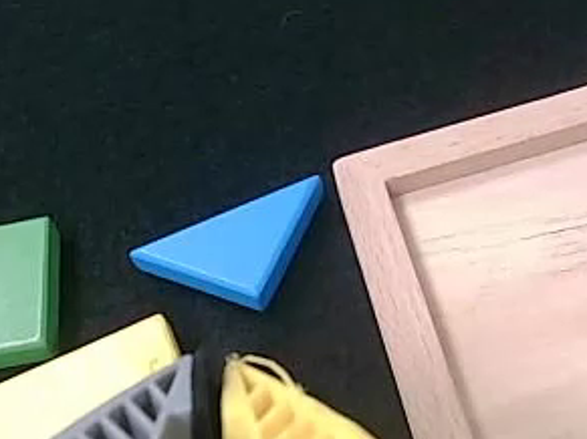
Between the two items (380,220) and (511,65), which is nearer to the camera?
(380,220)

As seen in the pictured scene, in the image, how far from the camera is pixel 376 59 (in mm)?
230

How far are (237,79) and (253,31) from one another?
1.7 cm

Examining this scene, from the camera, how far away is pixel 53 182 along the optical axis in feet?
0.742

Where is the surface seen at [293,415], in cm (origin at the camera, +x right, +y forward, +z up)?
(0.0, 11.8, -2.5)

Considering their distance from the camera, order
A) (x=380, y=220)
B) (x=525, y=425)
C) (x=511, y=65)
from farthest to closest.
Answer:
(x=511, y=65), (x=380, y=220), (x=525, y=425)

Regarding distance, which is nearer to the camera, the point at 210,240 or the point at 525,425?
the point at 525,425

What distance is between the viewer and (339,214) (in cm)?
20.7

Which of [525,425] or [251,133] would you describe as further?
[251,133]

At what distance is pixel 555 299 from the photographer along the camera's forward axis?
0.613ft

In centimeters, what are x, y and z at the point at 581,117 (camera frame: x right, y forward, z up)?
(6.3, 20.4, 2.2)

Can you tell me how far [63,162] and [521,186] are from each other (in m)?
0.111

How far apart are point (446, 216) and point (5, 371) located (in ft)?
0.336

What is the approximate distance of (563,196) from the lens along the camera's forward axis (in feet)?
0.652

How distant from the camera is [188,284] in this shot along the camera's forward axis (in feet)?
0.664

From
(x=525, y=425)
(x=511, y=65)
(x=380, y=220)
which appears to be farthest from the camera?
(x=511, y=65)

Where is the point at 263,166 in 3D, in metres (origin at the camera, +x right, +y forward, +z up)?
(-0.007, 0.218, 0.013)

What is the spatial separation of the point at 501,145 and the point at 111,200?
9.2cm

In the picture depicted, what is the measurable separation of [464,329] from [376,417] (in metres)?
0.025

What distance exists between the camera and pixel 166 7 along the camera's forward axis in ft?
0.825

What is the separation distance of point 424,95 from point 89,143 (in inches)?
3.31

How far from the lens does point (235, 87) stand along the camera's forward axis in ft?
0.763

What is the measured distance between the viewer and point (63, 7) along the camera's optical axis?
25.8 cm
